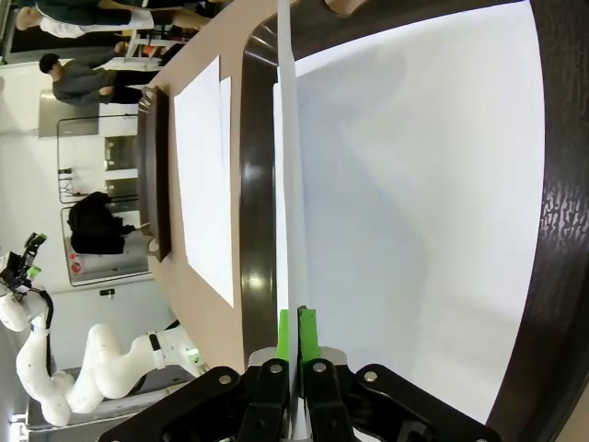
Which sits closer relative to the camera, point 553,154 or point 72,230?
point 553,154

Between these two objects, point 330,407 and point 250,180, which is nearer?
point 330,407

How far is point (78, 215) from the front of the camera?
3.522m

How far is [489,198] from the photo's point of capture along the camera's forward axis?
0.133m

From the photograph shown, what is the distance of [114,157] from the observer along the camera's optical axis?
12.373ft

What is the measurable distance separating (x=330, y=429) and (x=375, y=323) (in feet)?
0.458

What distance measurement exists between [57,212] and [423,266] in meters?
4.605

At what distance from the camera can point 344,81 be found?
202 millimetres

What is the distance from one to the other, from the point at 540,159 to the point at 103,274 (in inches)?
193.48

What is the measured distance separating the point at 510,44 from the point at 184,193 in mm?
538

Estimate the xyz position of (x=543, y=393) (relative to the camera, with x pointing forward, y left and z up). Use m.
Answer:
(0.110, -0.114, -0.075)

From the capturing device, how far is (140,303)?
4377 millimetres

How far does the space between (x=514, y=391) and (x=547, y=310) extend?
46mm

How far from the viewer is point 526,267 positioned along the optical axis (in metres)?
0.120

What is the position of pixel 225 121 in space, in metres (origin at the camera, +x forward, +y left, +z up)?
(0.383, 0.088, 0.134)

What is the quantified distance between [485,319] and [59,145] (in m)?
4.585

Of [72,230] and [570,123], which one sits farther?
[72,230]

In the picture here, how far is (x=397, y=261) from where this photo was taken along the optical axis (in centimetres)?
18.6

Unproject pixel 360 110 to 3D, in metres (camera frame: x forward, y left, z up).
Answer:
(0.195, -0.039, 0.075)

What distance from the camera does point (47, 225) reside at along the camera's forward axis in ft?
11.321

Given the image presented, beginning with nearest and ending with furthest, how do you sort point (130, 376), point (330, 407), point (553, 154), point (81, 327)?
point (330, 407), point (553, 154), point (130, 376), point (81, 327)

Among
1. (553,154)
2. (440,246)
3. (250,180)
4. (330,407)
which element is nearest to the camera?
(330,407)

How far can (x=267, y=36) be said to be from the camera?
24.5 cm
